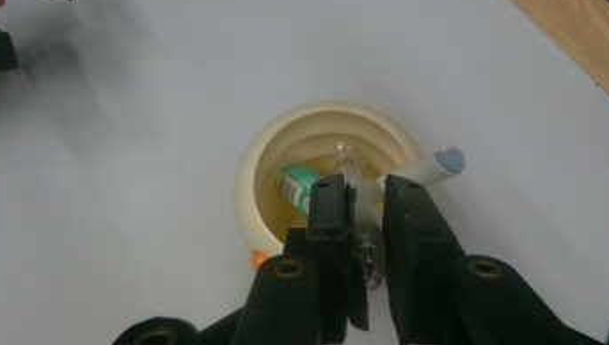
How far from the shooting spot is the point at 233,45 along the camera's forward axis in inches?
13.65

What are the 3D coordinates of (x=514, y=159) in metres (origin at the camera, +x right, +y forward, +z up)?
(0.162, 0.289, 0.010)

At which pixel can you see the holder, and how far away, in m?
[253,166], 0.196 m

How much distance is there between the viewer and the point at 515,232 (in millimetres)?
269

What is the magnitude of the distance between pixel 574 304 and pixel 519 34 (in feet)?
0.74

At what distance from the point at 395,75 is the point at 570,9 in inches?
7.82

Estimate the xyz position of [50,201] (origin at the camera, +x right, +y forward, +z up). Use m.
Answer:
(-0.193, 0.303, -0.023)

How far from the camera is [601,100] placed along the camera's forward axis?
302 mm

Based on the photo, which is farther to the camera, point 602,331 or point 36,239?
point 36,239

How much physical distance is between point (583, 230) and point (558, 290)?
5.0 cm

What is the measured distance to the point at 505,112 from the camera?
0.998 feet

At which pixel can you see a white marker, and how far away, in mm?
(439, 164), 155 mm

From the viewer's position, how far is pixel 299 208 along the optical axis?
0.21m

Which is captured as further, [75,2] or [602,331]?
[75,2]

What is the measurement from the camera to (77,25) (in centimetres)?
36.6

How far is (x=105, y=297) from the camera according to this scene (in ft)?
0.90

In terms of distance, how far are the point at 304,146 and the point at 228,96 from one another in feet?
0.40

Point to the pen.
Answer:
[354,176]

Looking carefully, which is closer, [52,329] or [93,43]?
[52,329]

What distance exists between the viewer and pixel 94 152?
12.46 inches
